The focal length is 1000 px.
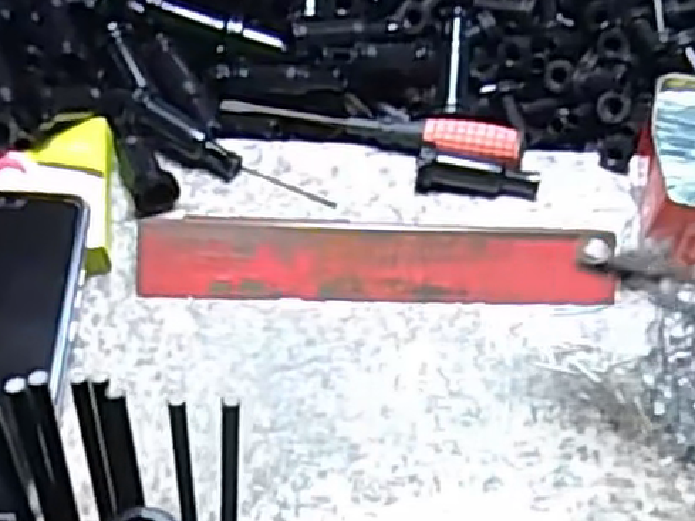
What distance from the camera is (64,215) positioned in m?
0.479

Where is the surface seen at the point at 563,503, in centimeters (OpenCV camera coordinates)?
(9.2, 10.3, 42.0)

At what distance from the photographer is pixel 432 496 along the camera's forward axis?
422mm

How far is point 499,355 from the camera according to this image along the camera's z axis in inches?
18.52

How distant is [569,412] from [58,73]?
0.330 meters

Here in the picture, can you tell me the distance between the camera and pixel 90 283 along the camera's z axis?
0.493 m

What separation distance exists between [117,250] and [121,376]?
0.269 feet

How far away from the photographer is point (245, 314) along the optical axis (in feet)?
1.591

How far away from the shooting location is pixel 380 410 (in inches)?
17.69

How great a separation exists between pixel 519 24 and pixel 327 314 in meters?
0.223

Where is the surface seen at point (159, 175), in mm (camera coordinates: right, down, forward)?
(-96, -44, 518)

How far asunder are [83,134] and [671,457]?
33.7cm

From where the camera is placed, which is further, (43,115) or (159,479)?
(43,115)

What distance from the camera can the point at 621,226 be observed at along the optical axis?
0.530 m

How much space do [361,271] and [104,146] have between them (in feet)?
0.511

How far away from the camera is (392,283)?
0.489 metres

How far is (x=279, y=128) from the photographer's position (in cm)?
56.4

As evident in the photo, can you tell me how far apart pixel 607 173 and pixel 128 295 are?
26.7 cm

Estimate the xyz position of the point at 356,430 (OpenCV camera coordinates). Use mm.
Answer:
(4, 76, 442)

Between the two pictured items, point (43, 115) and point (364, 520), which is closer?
point (364, 520)
